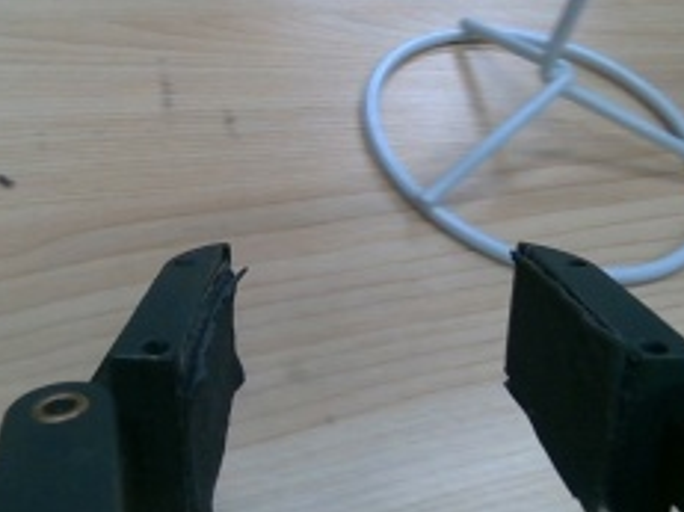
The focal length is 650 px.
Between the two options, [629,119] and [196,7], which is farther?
[196,7]

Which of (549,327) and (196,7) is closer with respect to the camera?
(549,327)

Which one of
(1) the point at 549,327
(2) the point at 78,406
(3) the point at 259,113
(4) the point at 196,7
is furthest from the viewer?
(4) the point at 196,7

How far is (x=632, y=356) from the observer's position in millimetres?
72

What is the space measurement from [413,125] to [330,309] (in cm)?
9.1

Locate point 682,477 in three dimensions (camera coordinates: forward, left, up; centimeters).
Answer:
(7.3, -3.8, -2.5)

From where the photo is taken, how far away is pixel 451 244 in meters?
0.211

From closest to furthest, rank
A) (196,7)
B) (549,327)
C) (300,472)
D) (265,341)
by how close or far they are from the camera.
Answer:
(549,327)
(300,472)
(265,341)
(196,7)

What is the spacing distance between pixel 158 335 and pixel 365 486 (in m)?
0.097

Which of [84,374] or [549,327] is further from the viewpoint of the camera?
[84,374]

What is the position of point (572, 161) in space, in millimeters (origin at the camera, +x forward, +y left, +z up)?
(248, -87, 36)

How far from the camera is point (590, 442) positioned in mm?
79

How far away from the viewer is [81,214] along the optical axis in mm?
191

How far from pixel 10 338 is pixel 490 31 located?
22.6 cm

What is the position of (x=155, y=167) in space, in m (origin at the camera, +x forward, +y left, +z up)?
(0.209, 0.062, 0.029)

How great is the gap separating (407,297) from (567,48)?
16.3cm

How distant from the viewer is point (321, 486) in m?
0.154

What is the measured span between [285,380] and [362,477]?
3.2cm

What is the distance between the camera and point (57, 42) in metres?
0.239

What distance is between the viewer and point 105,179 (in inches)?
7.95

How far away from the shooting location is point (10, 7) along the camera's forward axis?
24.8 centimetres

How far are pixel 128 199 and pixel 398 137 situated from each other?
0.327ft

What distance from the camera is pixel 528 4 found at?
32.0 cm
